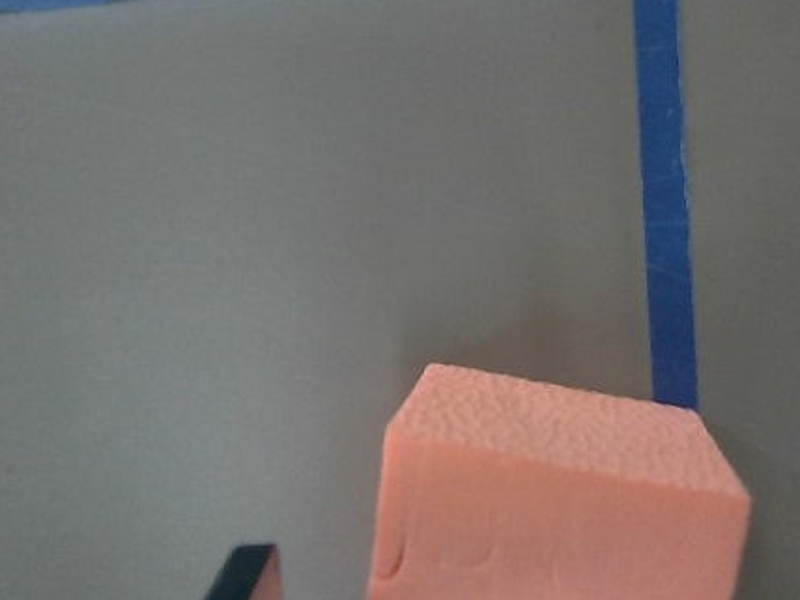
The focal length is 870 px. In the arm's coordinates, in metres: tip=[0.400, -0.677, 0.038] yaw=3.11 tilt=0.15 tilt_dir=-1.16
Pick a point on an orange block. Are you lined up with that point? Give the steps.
Orange block: at (559, 526)
Going straight down, the gripper lands at: (539, 560)
Offset right in the picture ≈ 0.003 m
Offset up in the picture ≈ 0.014 m
Picture right, in the arm's axes = (cos(yaw), sin(yaw)) = (cos(3.11), sin(3.11)) = (-1.000, 0.032)
Picture up, in the arm's axes = (-sin(yaw), cos(yaw)) = (-0.032, -1.000)
Move = offset right × picture right + offset up × picture up = 0.003 × (-1.000, 0.032) + 0.014 × (-0.032, -1.000) = (-0.003, -0.014) m
New position = tip + move = (0.400, -0.677) + (-0.003, -0.014) = (0.397, -0.691) m
Length of the move = √((-0.003)² + (-0.014)²) = 0.014 m
Lined up (within 0.02 m)? 0.014 < 0.02, so yes
